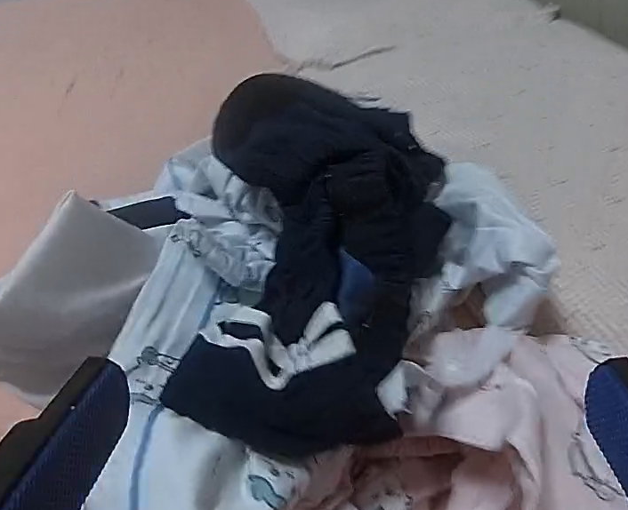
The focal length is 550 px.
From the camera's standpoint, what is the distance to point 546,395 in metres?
0.25

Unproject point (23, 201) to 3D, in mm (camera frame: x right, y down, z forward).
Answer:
(-290, -47, 497)

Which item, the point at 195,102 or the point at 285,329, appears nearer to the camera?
the point at 285,329

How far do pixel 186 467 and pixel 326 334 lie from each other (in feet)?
0.26

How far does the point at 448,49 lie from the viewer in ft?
1.92

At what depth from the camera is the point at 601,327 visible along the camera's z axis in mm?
290

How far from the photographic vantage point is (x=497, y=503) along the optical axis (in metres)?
0.24

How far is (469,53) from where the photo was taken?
573mm

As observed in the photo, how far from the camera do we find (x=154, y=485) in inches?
7.87

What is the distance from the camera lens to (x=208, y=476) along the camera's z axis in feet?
0.66

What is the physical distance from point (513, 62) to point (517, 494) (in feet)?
1.51

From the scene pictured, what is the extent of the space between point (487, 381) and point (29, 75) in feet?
2.52

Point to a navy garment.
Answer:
(345, 206)

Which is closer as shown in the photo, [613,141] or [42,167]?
[613,141]

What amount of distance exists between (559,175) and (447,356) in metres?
0.22

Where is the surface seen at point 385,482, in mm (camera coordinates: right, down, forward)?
(32, 108, 244)

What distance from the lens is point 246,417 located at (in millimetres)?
207

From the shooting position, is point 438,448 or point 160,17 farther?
point 160,17
